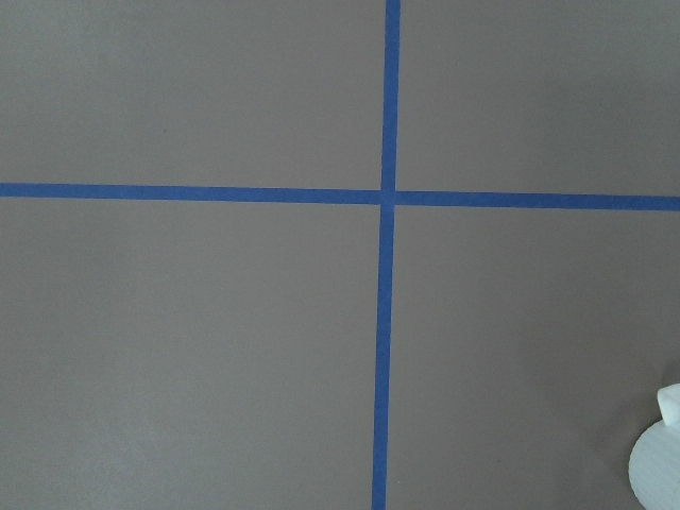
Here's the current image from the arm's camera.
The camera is 34.4 centimeters above the table.
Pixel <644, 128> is 0.0 centimeters above the table.
